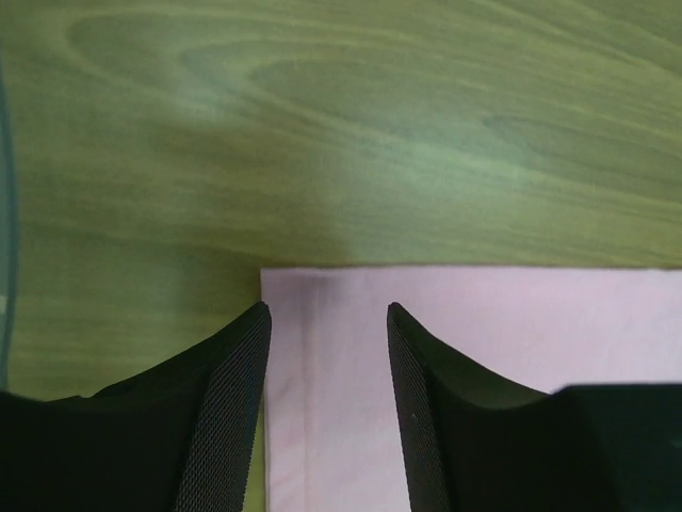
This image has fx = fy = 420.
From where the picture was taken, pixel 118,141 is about 14.4cm away.
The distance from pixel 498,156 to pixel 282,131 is 9.3cm.
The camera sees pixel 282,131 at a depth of 15.6cm.
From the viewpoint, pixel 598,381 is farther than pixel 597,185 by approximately 3.3cm.
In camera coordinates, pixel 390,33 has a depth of 15.6cm.
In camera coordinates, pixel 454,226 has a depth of 18.3cm.
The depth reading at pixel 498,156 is 18.0cm.
